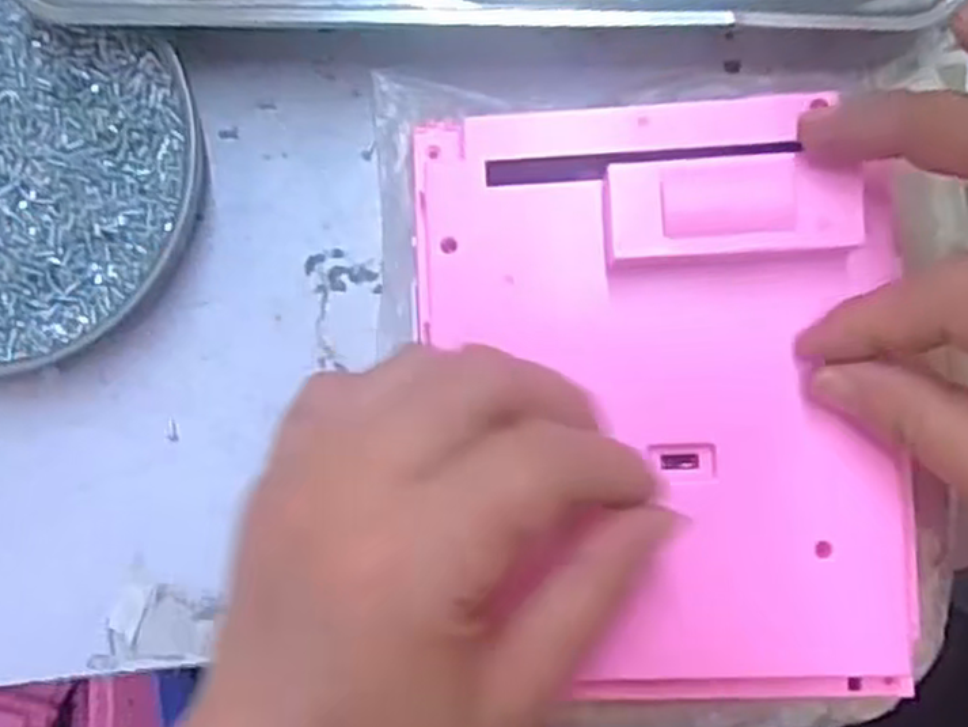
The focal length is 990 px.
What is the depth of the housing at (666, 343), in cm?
25.4
